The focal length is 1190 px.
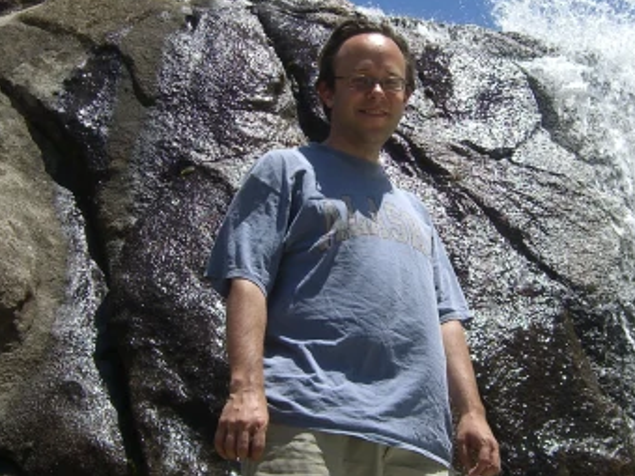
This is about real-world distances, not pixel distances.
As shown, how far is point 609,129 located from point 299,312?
371 cm

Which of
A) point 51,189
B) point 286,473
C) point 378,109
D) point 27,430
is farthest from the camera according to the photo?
point 51,189

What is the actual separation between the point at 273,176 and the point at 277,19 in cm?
319

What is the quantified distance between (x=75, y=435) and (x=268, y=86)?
211 cm

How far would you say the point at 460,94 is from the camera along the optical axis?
613cm

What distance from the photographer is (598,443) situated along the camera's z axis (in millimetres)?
4381

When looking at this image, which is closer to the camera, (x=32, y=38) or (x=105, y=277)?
(x=105, y=277)

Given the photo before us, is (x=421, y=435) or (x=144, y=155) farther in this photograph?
(x=144, y=155)

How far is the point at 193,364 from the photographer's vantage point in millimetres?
4234

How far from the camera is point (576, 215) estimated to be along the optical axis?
536 centimetres

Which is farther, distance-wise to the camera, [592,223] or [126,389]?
[592,223]

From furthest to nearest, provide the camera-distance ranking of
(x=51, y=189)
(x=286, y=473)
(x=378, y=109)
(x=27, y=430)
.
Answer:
(x=51, y=189) > (x=27, y=430) > (x=378, y=109) > (x=286, y=473)

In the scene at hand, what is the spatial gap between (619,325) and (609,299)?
0.43 feet

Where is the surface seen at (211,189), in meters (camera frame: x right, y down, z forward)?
(-0.43, -0.20, 4.90)

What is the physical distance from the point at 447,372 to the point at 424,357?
0.26 metres

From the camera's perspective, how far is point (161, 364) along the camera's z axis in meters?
4.24

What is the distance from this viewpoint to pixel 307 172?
3115 mm

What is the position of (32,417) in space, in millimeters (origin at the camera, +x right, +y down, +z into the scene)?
(-973, 612, 4162)

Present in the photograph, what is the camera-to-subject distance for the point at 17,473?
4.08 meters

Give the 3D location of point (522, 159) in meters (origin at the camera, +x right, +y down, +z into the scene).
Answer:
(0.98, -0.38, 5.70)

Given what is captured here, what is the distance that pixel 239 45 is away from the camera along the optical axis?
5.73 metres

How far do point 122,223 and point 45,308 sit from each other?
49 cm

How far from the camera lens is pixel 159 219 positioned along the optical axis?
188 inches
